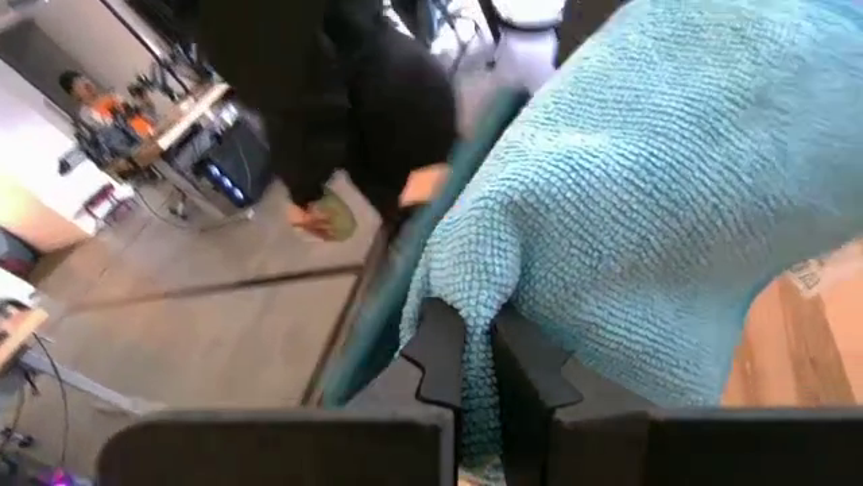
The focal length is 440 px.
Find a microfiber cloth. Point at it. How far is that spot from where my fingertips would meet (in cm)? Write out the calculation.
Where the fingertips would meet: at (475, 322), depth: about 11.0 cm
Microfiber cloth: at (666, 182), depth: about 9.6 cm
Forward = object depth - fingertip depth = 9.6 - 11.0 = -1.4 cm
Right of the fingertips: about 4.1 cm
Down from the fingertips: about -3.3 cm
Distance = sqrt(forward^2 + right^2 + down^2) = sqrt((-1.4)^2 + 4.1^2 + (-3.3)^2) = 5.4 cm
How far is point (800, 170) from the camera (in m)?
0.099
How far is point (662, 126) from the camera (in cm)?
10.0
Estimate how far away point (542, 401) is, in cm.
6.0
